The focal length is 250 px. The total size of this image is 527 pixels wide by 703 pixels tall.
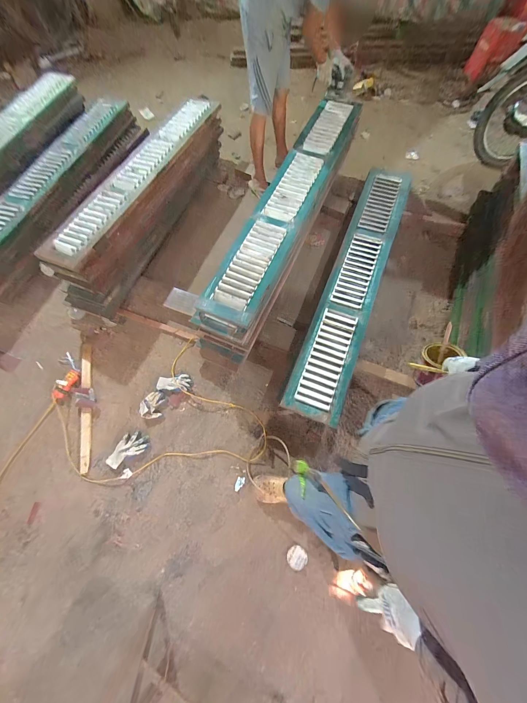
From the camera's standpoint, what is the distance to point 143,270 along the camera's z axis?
1.558 metres

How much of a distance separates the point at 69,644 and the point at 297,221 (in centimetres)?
210.6

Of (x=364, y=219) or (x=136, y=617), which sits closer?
(x=136, y=617)

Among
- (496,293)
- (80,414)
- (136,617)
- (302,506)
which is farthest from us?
(496,293)

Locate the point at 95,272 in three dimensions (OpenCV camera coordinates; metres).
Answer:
(-0.889, -0.417, 1.348)

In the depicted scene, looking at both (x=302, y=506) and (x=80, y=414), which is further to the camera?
(x=80, y=414)

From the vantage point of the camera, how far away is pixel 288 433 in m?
1.296

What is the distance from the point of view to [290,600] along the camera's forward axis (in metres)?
1.048

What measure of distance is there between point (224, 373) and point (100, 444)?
70.6cm

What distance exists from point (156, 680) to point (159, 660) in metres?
0.202

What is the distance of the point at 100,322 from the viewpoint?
1.507m

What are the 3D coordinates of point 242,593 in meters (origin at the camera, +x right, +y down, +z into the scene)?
(-0.085, 0.993, 1.045)

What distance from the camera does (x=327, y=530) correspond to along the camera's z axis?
57.9 cm

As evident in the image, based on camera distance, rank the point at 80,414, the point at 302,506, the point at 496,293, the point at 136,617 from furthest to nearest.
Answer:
the point at 496,293 > the point at 80,414 > the point at 136,617 > the point at 302,506

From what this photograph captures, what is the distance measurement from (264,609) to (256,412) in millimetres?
785

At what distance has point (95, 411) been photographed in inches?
51.90

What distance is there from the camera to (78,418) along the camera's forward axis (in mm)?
1311

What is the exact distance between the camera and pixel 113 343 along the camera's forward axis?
150.0cm

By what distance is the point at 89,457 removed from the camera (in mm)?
1246

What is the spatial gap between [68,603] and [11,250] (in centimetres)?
182.2

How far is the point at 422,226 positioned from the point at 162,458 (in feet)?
6.990

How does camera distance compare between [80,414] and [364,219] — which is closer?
[80,414]

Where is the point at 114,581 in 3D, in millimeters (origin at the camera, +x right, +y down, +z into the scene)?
(-632, 974, 1079)
